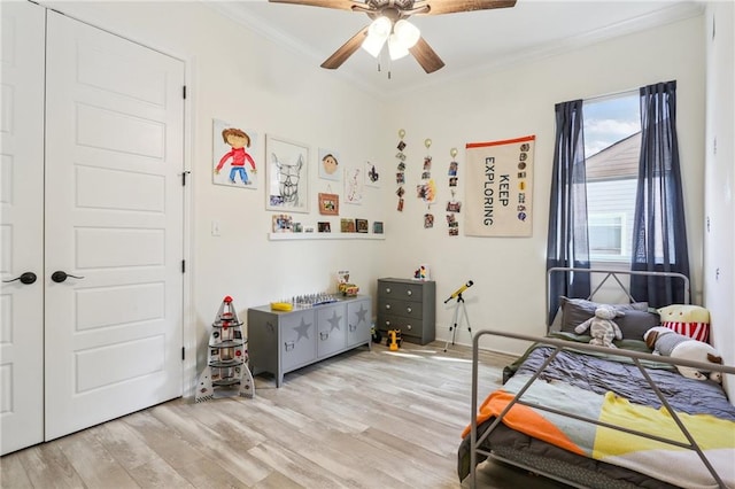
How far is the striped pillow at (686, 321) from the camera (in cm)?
258.6
